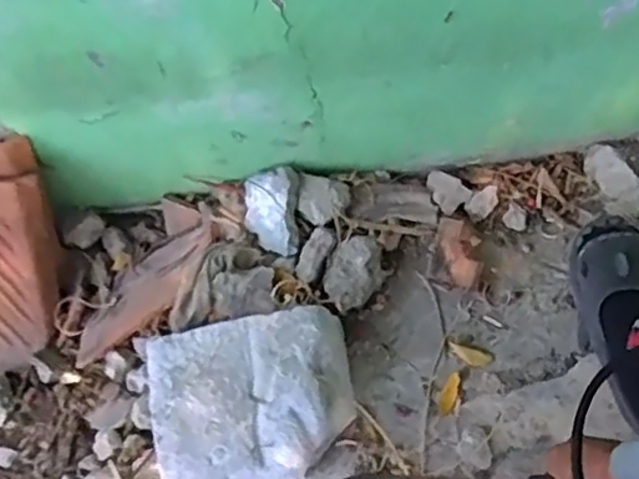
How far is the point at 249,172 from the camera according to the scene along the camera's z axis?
1.052 metres

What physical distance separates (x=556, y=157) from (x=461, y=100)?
19.9cm

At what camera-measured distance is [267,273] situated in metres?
1.024

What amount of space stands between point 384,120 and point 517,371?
1.195 ft

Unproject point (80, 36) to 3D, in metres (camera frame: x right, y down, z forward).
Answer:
(-0.231, -0.202, 0.814)

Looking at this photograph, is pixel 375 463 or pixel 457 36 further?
pixel 375 463

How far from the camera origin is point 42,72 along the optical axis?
866 millimetres

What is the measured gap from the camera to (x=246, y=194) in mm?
1069

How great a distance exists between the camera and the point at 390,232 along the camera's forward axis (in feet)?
3.390

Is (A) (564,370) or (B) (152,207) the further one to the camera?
(B) (152,207)

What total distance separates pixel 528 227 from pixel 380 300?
9.06 inches

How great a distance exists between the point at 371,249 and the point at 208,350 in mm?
240

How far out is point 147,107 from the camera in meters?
0.930

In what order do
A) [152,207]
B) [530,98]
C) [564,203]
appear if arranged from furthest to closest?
1. [152,207]
2. [564,203]
3. [530,98]

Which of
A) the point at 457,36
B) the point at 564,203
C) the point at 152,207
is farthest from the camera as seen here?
the point at 152,207

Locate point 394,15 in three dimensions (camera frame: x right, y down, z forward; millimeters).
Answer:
(78, -228, 775)

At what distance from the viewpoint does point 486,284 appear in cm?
99.9

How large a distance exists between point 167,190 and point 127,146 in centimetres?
11.5

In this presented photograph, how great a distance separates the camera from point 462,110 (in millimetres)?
954

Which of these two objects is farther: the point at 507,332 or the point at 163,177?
the point at 163,177

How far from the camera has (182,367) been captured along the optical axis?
3.160ft

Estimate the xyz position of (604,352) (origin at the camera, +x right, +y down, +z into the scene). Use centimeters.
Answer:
(35.2, 14.0, 89.1)

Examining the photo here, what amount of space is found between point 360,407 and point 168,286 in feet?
0.982
